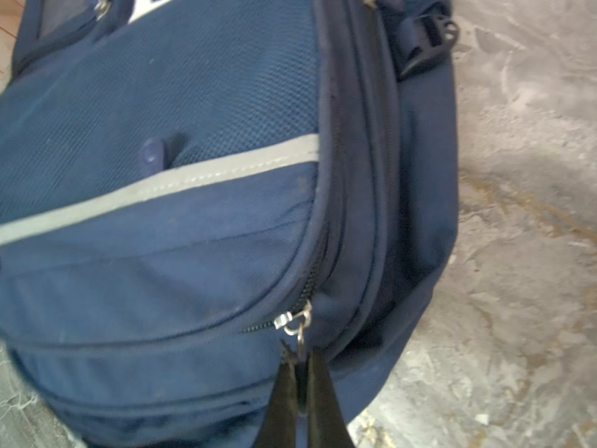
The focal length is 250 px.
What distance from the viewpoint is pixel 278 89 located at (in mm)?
88

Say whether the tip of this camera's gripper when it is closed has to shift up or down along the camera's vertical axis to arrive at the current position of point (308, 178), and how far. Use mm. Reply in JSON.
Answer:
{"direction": "up", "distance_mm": 63}

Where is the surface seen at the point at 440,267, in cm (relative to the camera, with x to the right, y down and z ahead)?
(8.4, 2.4, 14.8)

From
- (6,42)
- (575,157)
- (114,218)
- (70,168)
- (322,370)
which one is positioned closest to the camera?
(322,370)

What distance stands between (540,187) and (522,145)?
0.093 feet

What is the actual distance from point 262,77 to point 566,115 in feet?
0.644

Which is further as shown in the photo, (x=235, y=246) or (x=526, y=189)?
(x=526, y=189)

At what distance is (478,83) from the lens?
0.582 ft

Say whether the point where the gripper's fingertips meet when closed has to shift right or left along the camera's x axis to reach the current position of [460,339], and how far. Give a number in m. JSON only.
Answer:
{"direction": "right", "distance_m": 0.101}

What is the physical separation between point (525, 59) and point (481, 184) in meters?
0.089

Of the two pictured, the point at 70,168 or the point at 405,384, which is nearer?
the point at 70,168

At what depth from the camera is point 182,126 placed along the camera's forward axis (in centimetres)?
10.5

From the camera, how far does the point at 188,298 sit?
93 millimetres

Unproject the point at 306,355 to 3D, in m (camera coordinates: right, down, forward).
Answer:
(0.003, 0.043, 0.089)

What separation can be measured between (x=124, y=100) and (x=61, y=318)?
0.332 feet

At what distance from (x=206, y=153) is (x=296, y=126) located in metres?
0.036

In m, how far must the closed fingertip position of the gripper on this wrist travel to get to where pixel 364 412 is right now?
0.107

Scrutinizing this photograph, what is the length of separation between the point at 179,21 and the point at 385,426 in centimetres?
24.7

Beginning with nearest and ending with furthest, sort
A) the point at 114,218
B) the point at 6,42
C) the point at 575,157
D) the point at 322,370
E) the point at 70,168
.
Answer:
the point at 322,370 < the point at 114,218 < the point at 70,168 < the point at 575,157 < the point at 6,42

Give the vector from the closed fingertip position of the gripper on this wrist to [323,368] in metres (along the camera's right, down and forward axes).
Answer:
(0.009, -0.006, -0.016)

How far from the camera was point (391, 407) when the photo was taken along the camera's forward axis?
6.34 inches

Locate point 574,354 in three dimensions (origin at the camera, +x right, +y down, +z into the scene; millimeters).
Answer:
(151, 67, 138)

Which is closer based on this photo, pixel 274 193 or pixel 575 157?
pixel 274 193

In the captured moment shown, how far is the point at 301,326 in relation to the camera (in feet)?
0.304

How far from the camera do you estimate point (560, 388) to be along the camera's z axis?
138 millimetres

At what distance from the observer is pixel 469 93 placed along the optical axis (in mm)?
178

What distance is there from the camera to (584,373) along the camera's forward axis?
0.444 ft
